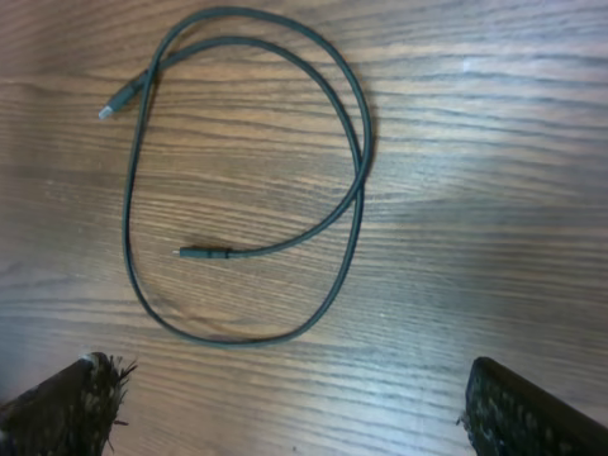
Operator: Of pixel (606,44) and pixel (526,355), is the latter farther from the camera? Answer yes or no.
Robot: Yes
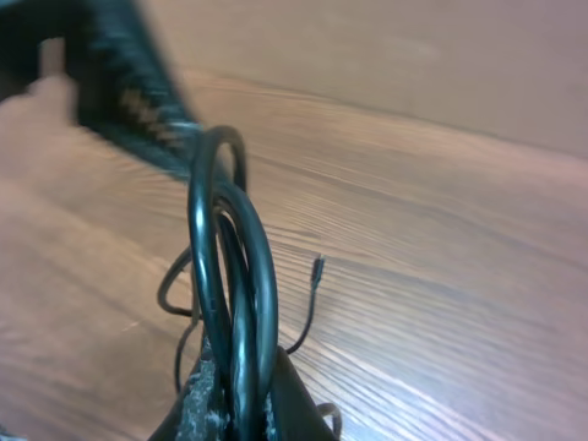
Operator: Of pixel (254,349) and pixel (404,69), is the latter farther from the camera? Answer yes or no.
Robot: Yes
